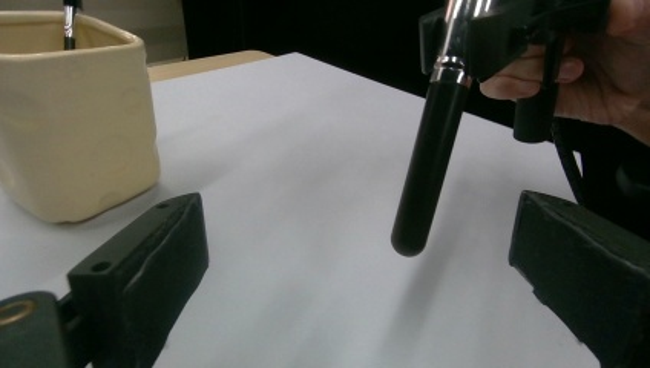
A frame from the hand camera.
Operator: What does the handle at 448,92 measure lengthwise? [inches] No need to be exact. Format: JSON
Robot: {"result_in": 3}
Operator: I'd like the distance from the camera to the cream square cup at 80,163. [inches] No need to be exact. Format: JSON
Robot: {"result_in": 8}
